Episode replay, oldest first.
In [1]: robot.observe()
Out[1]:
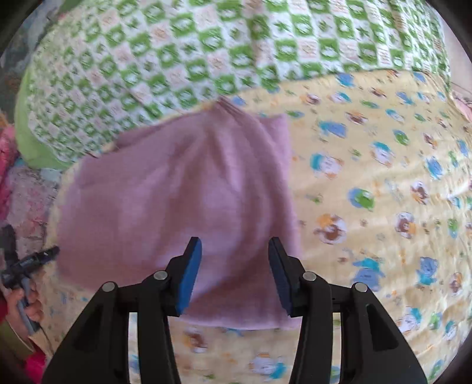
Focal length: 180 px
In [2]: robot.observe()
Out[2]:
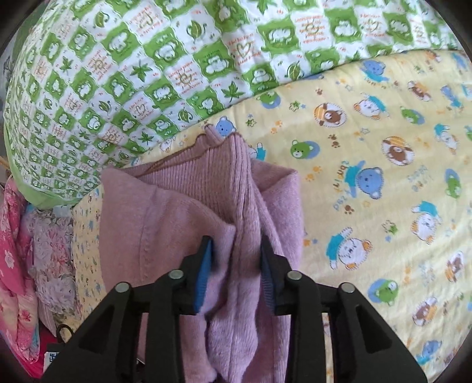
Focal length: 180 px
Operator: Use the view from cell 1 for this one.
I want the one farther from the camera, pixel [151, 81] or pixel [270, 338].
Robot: Pixel [151, 81].
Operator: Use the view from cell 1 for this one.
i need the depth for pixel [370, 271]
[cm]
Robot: 12.2 cm.
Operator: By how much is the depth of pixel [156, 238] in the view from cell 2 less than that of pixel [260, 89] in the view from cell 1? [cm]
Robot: 12.3 cm.
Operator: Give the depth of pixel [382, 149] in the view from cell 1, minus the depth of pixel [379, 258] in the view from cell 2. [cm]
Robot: 5.8 cm.
